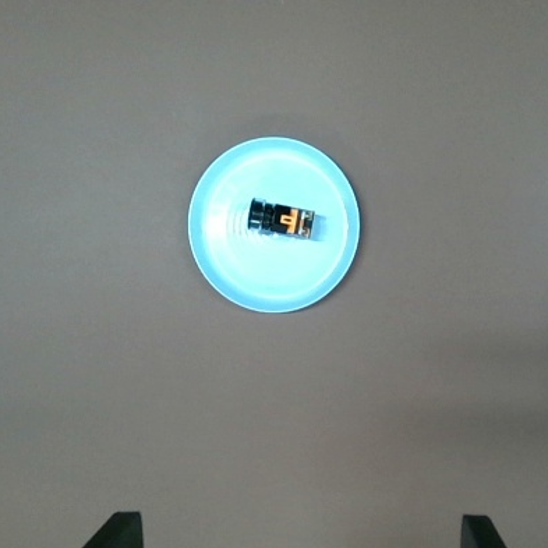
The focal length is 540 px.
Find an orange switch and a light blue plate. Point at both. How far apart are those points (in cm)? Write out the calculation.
Orange switch: at (283, 221), depth ≈ 55.5 cm
Light blue plate: at (236, 272), depth ≈ 59.8 cm
Gap in the image plane ≈ 7.4 cm
Depth gap = 59.8 - 55.5 = 4.3 cm
Straight-line distance = √(gap in the image plane² + depth gap²) = √(7.4² + 4.3²) = 8.6 cm
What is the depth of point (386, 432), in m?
0.620
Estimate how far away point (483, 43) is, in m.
0.560
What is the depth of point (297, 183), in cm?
58.0
